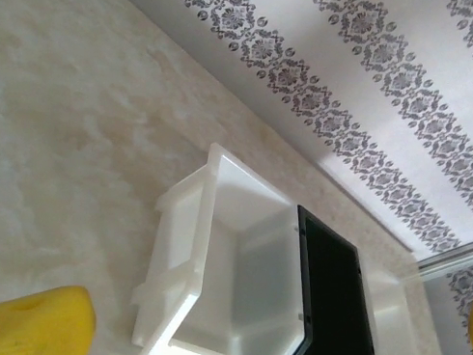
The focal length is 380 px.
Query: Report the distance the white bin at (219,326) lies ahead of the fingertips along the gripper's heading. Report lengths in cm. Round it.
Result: 18 cm along the approach axis.
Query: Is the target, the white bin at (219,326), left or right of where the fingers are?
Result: The answer is left.
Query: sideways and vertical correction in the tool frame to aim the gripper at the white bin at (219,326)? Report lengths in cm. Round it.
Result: You'd move 6 cm to the left and 21 cm down.
